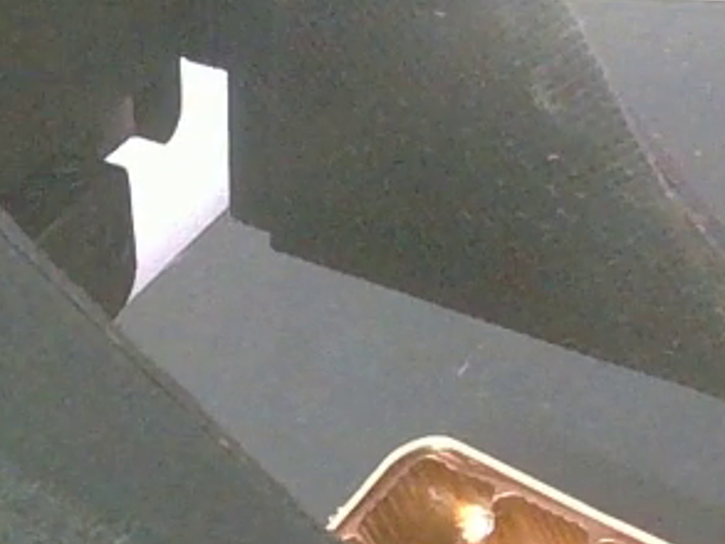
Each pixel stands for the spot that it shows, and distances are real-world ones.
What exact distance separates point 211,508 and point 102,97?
65mm

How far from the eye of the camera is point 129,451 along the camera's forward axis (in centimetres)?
6.2

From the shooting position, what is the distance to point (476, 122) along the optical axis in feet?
0.397

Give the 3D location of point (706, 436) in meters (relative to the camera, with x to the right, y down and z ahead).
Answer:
(0.130, 0.063, 0.408)

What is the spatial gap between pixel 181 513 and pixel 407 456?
339mm

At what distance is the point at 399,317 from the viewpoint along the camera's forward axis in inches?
21.43

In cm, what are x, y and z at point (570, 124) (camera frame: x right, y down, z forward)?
(2.2, -1.6, 11.7)

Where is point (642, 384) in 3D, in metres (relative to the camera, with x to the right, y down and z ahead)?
(0.114, 0.047, 0.441)

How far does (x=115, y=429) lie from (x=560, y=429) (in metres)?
0.397

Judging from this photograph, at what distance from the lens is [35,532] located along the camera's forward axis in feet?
0.210

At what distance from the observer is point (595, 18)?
0.676 m

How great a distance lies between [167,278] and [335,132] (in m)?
0.569

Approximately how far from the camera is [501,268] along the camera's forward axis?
0.427 feet

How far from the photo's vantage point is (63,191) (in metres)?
0.115

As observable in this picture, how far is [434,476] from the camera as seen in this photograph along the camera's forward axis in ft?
1.293

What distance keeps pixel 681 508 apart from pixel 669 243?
295 millimetres

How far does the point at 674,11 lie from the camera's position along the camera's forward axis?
639 mm

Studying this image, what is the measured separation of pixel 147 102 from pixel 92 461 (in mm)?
73
